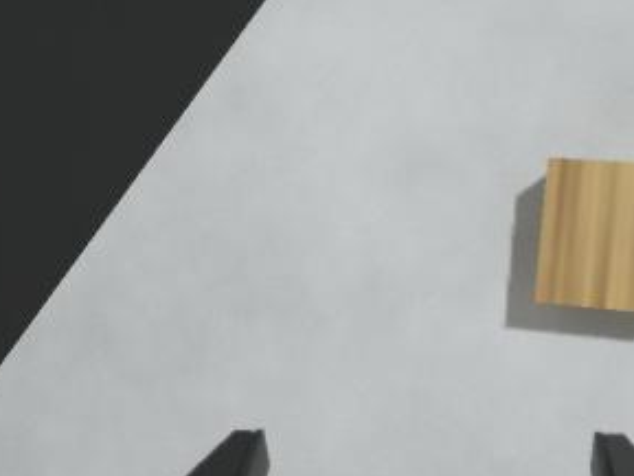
### From the camera, how far is the block at (613, 235)? In millimeters, please.
I'd say 157 millimetres.

### Along the viewing direction, how far away is point (531, 233)? In millimeters, please.
That's 180 millimetres.

### Measured from the camera, is point (551, 178) farther than point (152, 97)?
No

### how far the block at (613, 235) from point (53, 450)
In millimeters, please.
The distance is about 165 millimetres.

### Depth to point (53, 450), please. In millimeters, please.
About 229 millimetres from the camera.

### Which one's further back, point (593, 314) or point (299, 40)?
Point (299, 40) is the farther one.

### What is the depth value of point (317, 170)? In millimeters, please.
Point (317, 170) sits about 202 millimetres away.

